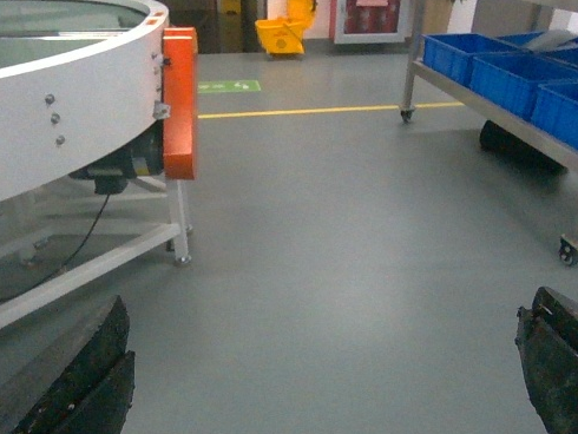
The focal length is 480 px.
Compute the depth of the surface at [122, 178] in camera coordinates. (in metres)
1.352 metres
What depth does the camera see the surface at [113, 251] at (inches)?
57.9 inches
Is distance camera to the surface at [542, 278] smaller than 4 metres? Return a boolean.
true
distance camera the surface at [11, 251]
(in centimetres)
150.1 centimetres
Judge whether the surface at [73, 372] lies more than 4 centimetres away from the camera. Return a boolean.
true
